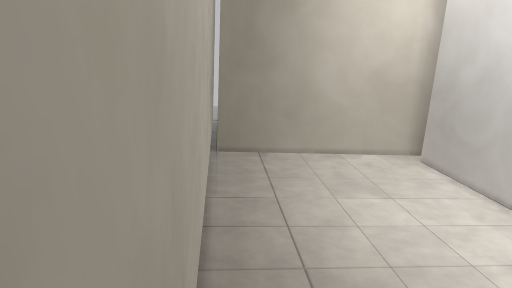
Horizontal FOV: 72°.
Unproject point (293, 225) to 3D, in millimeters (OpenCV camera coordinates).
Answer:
(156, 340, 1467)

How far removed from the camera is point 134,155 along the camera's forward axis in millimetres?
223

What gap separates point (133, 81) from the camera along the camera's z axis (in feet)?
0.71

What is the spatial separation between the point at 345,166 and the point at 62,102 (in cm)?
231.2

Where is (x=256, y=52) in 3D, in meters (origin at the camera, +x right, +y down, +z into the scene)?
(0.003, -0.623, 2.394)

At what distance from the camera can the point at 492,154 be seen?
1.86m

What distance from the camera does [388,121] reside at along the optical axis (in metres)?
2.61

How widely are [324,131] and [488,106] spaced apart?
1021mm

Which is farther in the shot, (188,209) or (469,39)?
(469,39)

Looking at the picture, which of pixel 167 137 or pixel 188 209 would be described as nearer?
pixel 167 137

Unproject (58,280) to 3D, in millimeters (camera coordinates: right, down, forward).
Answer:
(-66, 46, 118)

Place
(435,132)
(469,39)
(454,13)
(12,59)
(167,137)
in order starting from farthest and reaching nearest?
(435,132) > (454,13) > (469,39) > (167,137) > (12,59)

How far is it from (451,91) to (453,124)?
210 millimetres

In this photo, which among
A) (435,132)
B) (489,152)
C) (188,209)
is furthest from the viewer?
(435,132)

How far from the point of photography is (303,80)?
8.114ft

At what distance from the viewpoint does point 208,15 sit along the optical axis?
61.04 inches

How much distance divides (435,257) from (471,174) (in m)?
0.97

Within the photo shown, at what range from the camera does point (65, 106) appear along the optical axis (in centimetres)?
12.1

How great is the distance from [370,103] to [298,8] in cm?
84.8

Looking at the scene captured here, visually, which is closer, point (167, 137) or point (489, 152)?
point (167, 137)

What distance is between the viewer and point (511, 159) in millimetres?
1741

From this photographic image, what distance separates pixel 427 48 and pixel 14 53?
281.4 centimetres

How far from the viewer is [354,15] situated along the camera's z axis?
2400 mm
